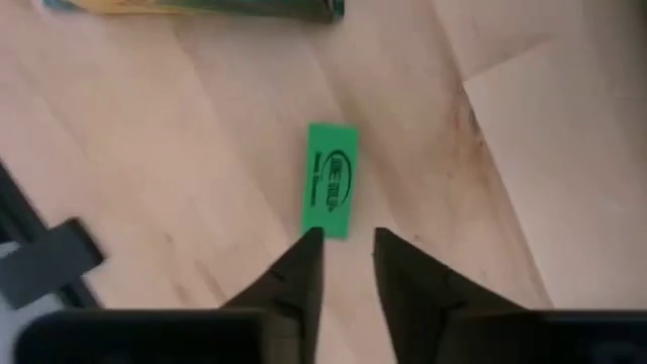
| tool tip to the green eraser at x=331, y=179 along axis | 0.03 meters |
